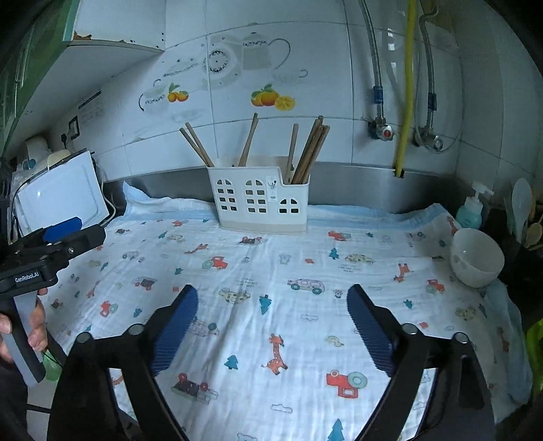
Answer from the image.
how far is it the spot at pixel x=273, y=73 to the spot at pixel x=152, y=261
(Unit: mm)
=> About 477 mm
How far is the spot at pixel x=152, y=261 from me, looking through this camera, in mm?
=> About 367 mm
From the camera's viewpoint, is the spot at pixel x=282, y=345 closer in than the spot at pixel x=273, y=73?
=> Yes
Identify the one closer to the camera: the spot at pixel x=100, y=186 or the spot at pixel x=270, y=158.
=> The spot at pixel x=270, y=158
dist the spot at pixel x=100, y=186 to the spot at pixel x=393, y=248, in mm?
=> About 865 mm
